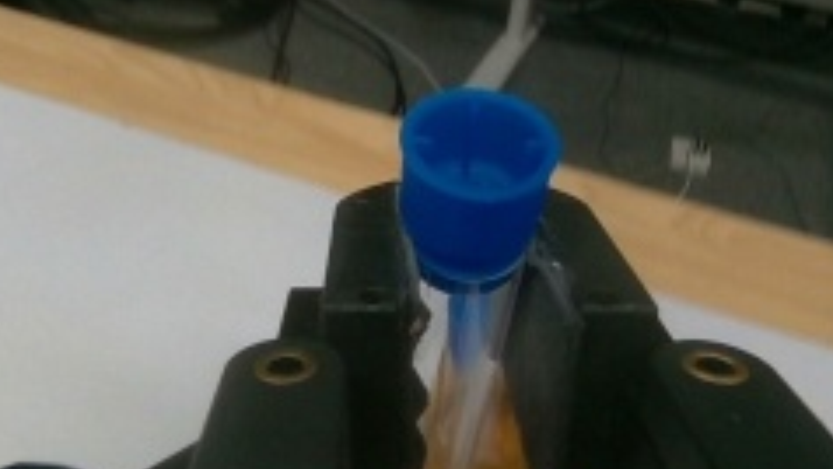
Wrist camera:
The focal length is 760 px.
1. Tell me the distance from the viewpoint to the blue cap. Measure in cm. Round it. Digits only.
8
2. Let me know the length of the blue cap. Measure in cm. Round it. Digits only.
2
